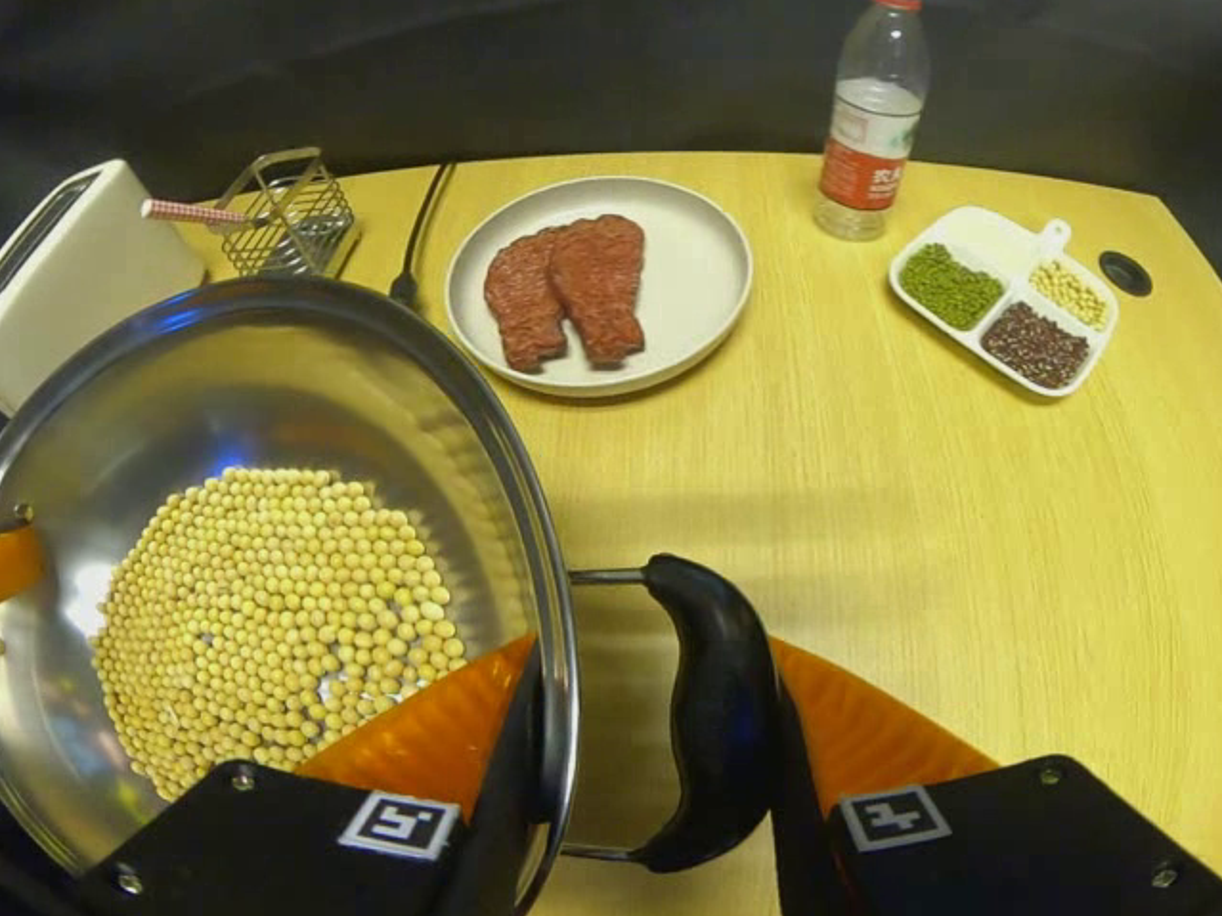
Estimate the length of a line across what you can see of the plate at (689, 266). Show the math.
Real size ≈ 21.0 cm
Edges: (444, 286), (752, 286)
Size in pixels = 752 − 444 = 308 px
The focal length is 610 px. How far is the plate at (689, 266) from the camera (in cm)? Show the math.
Distance from the camera = focal length × real size / size in pixels = 610 × 21.0 / 308 = 41.6 cm
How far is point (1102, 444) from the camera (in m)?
0.311
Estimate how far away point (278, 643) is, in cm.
17.0
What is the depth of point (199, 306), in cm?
18.4
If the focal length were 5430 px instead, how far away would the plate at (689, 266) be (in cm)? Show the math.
Distance from the camera = focal length × real size / size in pixels = 5430 × 21.0 / 308 = 370.2 cm
